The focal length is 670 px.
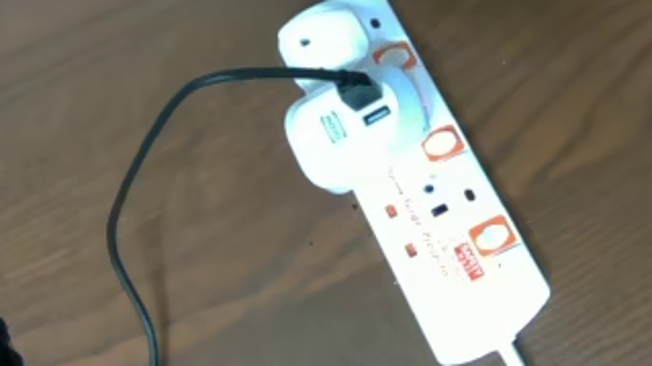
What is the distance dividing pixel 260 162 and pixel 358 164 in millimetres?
89

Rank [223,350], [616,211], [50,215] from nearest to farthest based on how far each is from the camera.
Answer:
[616,211] → [223,350] → [50,215]

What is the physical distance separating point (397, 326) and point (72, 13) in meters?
0.292

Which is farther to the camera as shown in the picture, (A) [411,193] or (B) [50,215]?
(B) [50,215]

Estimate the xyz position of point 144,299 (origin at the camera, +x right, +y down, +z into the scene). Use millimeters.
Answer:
(-105, 67, 392)

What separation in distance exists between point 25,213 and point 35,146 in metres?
0.043

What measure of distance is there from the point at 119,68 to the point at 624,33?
30.5 cm

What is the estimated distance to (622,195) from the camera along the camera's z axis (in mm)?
345

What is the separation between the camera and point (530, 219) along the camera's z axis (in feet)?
1.160

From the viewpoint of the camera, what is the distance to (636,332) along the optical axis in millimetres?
333

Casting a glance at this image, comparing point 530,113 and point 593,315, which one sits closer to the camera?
point 593,315

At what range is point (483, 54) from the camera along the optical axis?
1.227 ft

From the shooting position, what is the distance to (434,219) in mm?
338

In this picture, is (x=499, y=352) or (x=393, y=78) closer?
(x=393, y=78)

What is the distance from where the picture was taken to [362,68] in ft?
1.175

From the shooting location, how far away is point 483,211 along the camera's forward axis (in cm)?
33.6

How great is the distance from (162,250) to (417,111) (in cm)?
17.5

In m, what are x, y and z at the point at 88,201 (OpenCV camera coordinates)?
(-0.145, 0.011, 0.411)

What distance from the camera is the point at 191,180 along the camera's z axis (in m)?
0.398

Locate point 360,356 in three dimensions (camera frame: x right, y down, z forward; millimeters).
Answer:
(19, 92, 360)

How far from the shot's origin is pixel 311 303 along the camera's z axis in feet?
1.214

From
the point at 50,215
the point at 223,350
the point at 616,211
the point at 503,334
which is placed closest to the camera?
the point at 503,334

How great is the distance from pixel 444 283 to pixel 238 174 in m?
0.137
